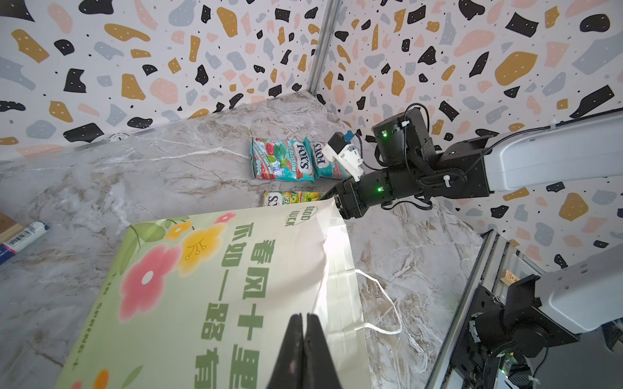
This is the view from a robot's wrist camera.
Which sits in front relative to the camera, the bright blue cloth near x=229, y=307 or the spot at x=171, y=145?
Not in this picture

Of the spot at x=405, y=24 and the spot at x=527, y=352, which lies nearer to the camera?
The spot at x=527, y=352

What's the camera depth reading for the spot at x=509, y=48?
About 18.6 in

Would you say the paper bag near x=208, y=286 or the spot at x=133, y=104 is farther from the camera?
The spot at x=133, y=104

